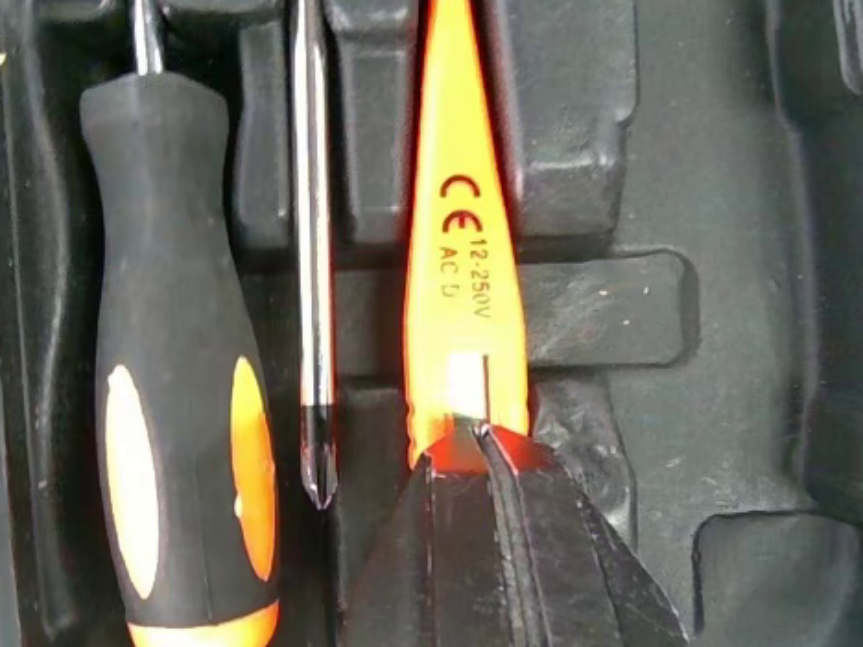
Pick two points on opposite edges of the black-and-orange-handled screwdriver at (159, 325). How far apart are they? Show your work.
Real size ~ 1.9 cm
Endpoints: (98, 331), (247, 318)
Size in the image = sqrt((247 - 98)**2 + (331 - 318)**2) = 150 px
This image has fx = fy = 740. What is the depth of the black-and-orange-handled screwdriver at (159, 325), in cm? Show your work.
Depth = focal length * real size / size in the image = 740 * 1.9 / 150 = 9.4 cm
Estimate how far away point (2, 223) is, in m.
0.093
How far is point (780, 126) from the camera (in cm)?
11.8
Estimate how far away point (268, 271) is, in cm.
10.8
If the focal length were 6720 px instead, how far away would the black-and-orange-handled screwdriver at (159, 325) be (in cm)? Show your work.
Depth = focal length * real size / size in the image = 6720 * 1.9 / 150 = 85.1 cm
